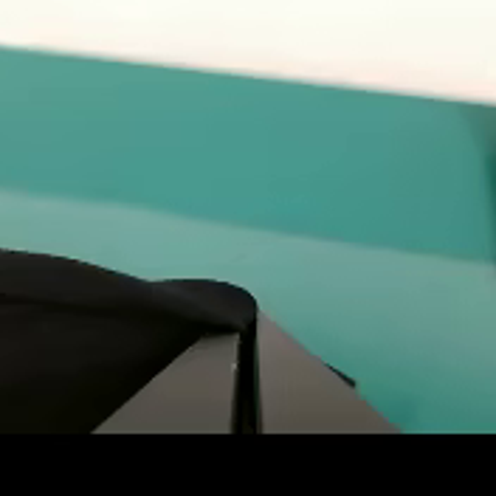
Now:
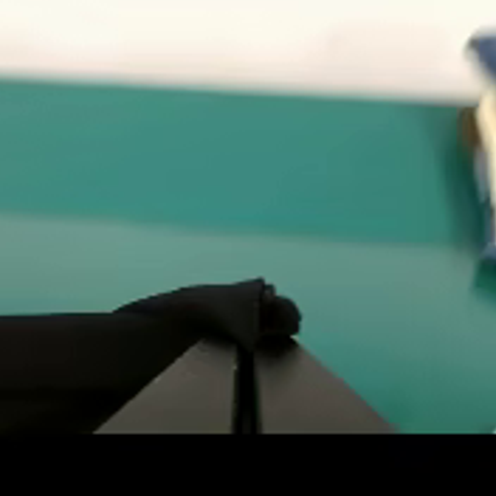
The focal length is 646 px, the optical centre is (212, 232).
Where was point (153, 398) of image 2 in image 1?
on the gripper
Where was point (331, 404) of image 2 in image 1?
on the gripper
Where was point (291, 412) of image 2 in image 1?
on the gripper
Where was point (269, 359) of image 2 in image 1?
on the gripper
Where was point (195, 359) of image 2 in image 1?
on the gripper
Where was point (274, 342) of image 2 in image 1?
on the gripper
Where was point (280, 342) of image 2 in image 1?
on the gripper
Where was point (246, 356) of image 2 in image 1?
on the gripper
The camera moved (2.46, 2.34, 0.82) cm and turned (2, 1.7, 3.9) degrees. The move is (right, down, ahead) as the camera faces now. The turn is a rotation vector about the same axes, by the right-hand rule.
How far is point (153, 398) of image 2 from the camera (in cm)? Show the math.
Match in image 1: it moves with the camera, so can't triangulate
Estimated depth ≈ 11.5 cm
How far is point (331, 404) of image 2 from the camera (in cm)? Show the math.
Match in image 1: it moves with the camera, so can't triangulate
Estimated depth ≈ 11.1 cm
